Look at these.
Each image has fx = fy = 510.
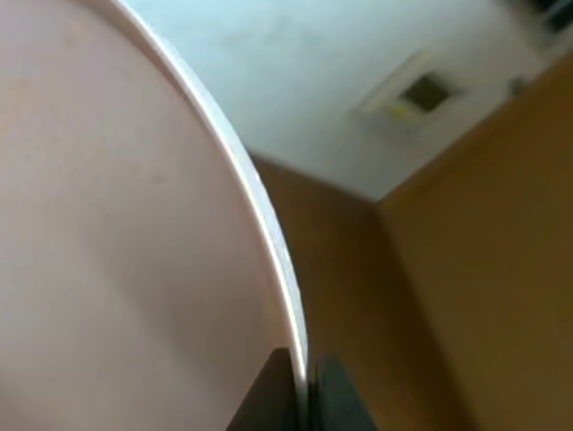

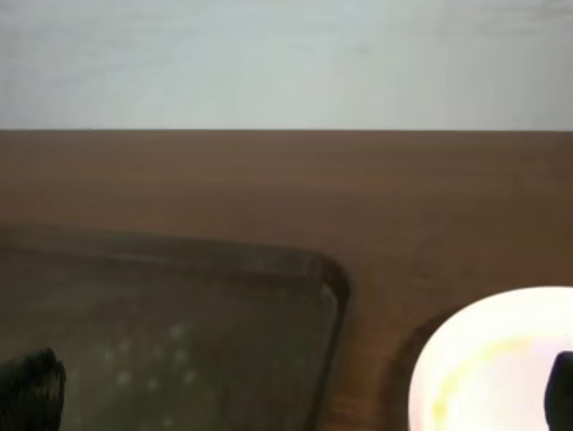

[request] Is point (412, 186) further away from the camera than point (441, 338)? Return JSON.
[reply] {"result": true}
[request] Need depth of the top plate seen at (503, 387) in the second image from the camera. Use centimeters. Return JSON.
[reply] {"result_cm": 28.6}
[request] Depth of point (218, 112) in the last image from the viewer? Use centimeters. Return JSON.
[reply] {"result_cm": 65.9}
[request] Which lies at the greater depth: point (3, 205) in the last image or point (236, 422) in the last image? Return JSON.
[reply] {"result": "point (3, 205) in the last image"}
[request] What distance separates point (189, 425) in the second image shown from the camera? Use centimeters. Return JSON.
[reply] {"result_cm": 29.0}
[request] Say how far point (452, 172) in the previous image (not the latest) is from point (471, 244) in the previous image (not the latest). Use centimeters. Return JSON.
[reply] {"result_cm": 11.9}
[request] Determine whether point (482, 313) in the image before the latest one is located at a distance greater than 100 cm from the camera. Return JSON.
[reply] {"result": false}
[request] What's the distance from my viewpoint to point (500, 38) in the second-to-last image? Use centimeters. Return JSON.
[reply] {"result_cm": 66.2}
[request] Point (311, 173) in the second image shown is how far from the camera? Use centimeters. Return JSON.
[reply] {"result_cm": 53.6}
